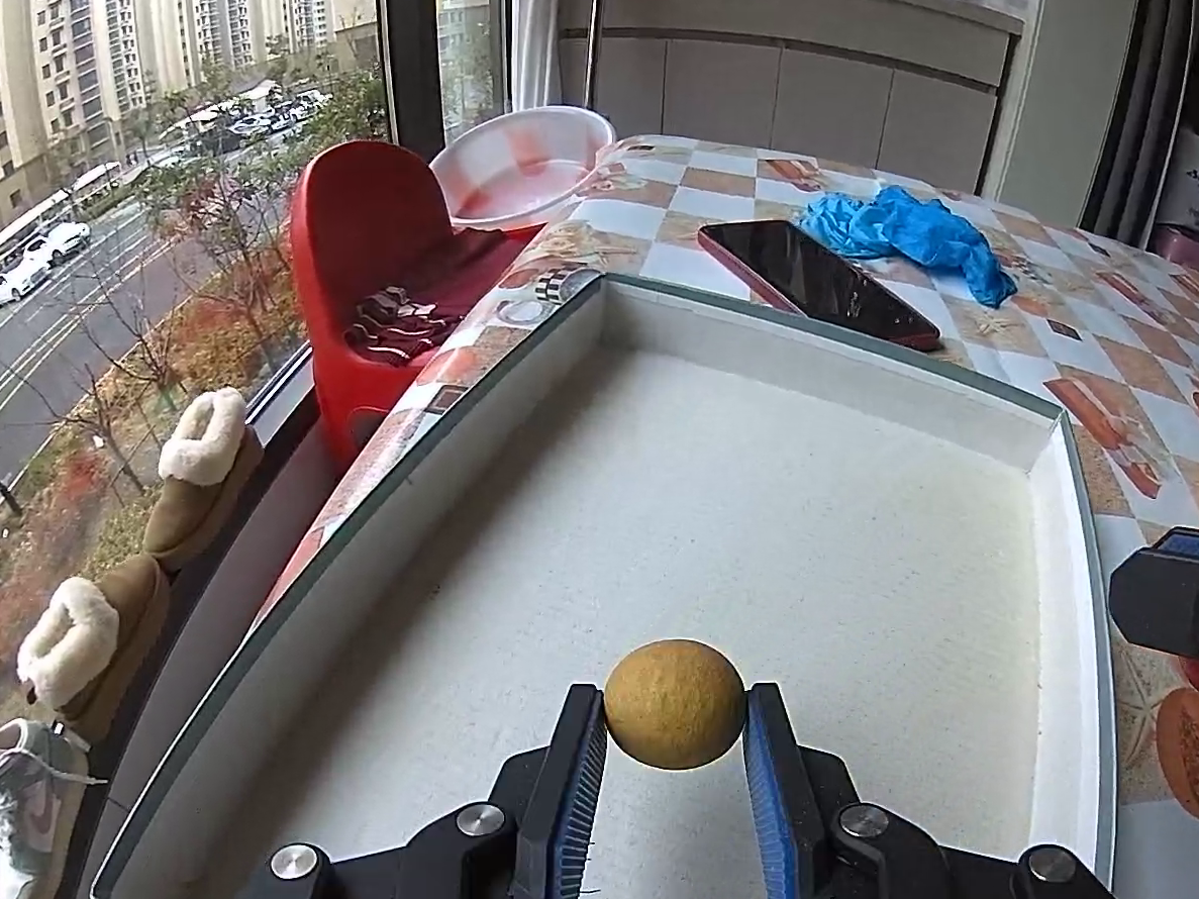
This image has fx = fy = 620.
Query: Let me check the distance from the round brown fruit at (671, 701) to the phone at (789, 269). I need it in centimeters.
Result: 30.3
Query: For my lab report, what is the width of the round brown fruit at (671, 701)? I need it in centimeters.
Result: 2.6
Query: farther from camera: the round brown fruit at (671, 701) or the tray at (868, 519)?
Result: tray
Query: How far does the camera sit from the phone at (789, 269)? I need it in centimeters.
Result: 33.6
